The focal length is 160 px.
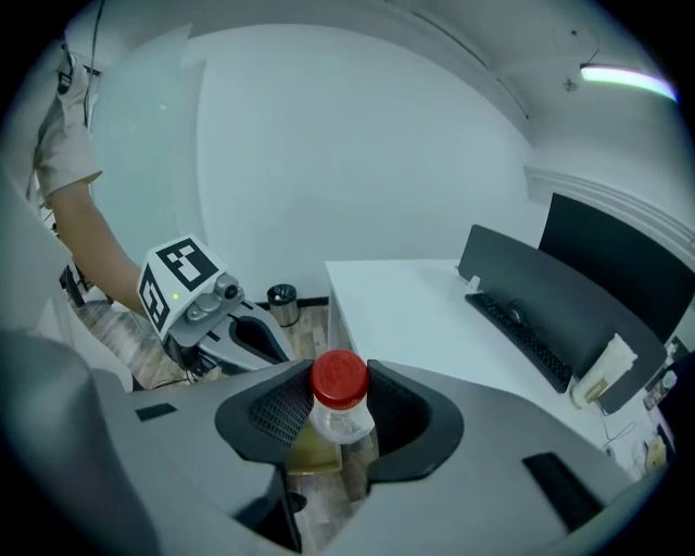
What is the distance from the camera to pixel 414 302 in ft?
1.662

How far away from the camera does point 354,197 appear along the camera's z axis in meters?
1.205

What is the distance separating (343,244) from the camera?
4.516 ft

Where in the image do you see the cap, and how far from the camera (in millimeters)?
(340,378), 92 millimeters

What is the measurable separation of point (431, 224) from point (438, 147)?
29.02 inches

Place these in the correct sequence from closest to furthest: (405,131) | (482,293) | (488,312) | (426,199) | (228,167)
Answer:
(488,312) < (482,293) < (228,167) < (405,131) < (426,199)

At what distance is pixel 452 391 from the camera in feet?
0.182

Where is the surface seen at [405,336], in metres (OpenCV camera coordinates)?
(0.144, 0.144, 0.379)

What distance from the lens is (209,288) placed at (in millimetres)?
145

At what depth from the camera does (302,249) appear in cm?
130.3

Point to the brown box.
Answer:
(307, 450)

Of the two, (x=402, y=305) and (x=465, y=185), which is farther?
(x=465, y=185)

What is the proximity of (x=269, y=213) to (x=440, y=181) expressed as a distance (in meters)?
1.528

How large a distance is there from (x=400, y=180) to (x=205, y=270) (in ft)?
4.812

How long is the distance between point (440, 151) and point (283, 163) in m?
1.351

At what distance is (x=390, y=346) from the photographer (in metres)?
0.349

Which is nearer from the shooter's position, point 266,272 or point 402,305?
point 402,305

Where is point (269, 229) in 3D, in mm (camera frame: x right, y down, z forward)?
(-589, -365, 1159)

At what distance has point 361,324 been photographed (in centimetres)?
40.8
